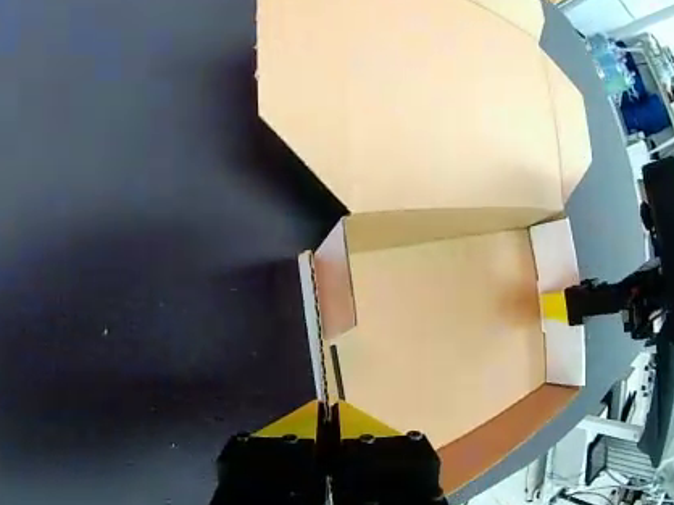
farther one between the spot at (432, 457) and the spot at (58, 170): the spot at (58, 170)
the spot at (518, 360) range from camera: 8.8 in
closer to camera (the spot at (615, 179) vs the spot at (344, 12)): the spot at (344, 12)
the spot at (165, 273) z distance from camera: 5.5 in
